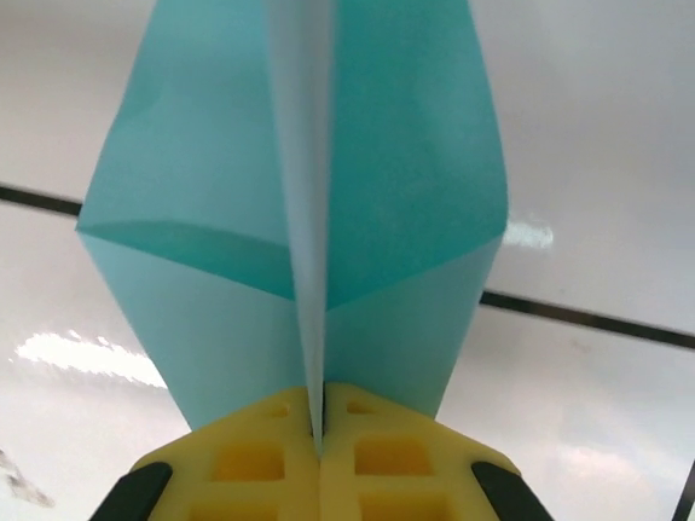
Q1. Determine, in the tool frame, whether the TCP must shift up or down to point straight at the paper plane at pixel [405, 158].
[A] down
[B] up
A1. B

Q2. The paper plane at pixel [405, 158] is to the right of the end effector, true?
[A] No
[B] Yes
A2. B

